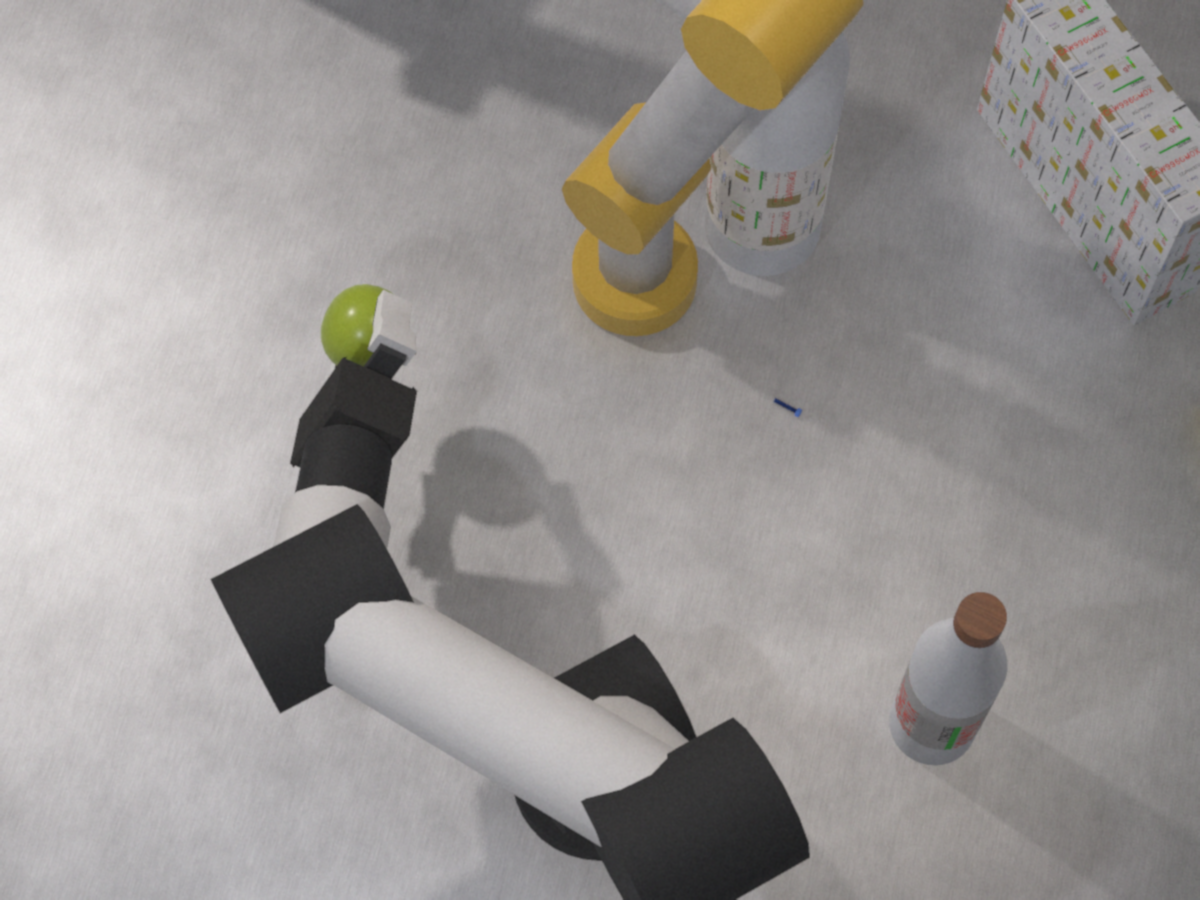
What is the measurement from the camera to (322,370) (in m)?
1.692

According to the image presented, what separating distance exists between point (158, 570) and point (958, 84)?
2.338 ft

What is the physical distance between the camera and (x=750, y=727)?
1586 mm

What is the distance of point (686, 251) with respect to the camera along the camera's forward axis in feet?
5.542

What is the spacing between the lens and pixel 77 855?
1554mm

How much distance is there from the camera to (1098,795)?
156.6 cm

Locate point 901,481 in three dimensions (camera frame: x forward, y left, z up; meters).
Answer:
(1.656, -0.217, -0.023)

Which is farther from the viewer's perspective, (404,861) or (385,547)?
(404,861)

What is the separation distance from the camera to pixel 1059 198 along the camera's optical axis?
171.4cm

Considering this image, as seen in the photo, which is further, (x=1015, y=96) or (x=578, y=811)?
(x=1015, y=96)

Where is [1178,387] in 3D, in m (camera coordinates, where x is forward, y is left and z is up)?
(1.683, -0.423, 0.046)

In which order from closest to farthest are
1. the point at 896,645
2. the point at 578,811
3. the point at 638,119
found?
the point at 578,811, the point at 638,119, the point at 896,645

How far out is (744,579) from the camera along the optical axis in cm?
162.7

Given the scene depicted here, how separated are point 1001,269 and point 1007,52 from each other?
0.161 m

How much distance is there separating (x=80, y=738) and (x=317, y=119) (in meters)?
0.511

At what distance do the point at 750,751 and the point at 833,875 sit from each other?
0.299 metres

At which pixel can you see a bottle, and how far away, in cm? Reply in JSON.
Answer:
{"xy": [778, 174], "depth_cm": 157.9}

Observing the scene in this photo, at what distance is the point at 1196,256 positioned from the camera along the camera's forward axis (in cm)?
163.6
